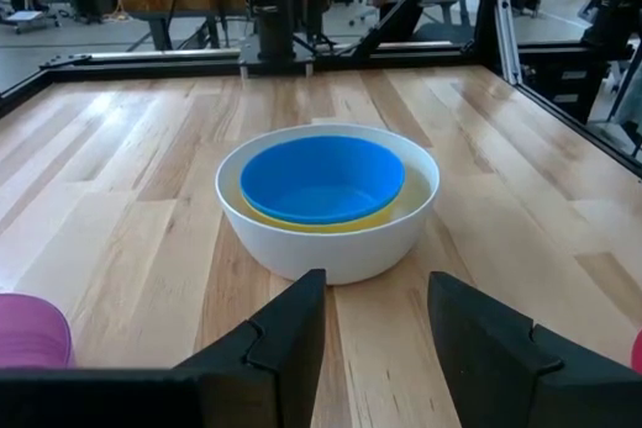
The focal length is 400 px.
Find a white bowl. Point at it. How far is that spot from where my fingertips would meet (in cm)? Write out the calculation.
Where the fingertips would meet: at (381, 296), depth ≈ 11.0 cm
White bowl: at (356, 254), depth ≈ 25.5 cm
Ahead = object depth - fingertip depth = 25.5 - 11.0 = 14.5 cm
Right of the fingertips ≈ -0.2 cm
Down from the fingertips ≈ -0.1 cm
Straight-line distance = √(ahead² + right² + down²) = √(14.5² + (-0.2)² + (-0.1)²) = 14.5 cm
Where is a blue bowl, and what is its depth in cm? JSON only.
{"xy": [322, 179], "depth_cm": 36.2}
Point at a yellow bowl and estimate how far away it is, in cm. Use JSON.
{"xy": [378, 217], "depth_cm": 26.2}
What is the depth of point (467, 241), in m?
0.32
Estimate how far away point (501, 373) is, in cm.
6.8
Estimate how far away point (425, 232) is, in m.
0.33
